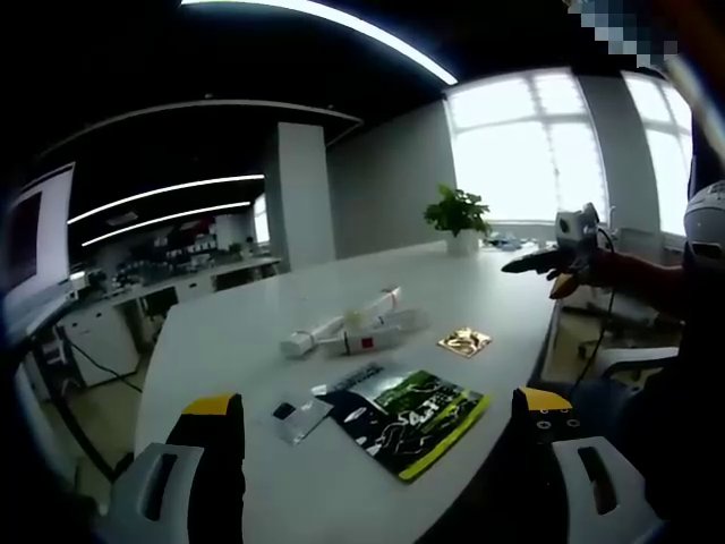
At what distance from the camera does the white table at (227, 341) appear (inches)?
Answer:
About 16.0 in from the camera.
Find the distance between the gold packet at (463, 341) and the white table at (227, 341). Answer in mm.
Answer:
Estimated: 432 mm.
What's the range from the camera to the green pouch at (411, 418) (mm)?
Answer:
Estimated at 195 mm.
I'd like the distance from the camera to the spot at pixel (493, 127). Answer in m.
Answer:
The camera is 1.935 m from the spot at pixel (493, 127).
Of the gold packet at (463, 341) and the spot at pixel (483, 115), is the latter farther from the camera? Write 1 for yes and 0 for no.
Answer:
1
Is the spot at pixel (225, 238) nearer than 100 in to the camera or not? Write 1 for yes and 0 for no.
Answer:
0
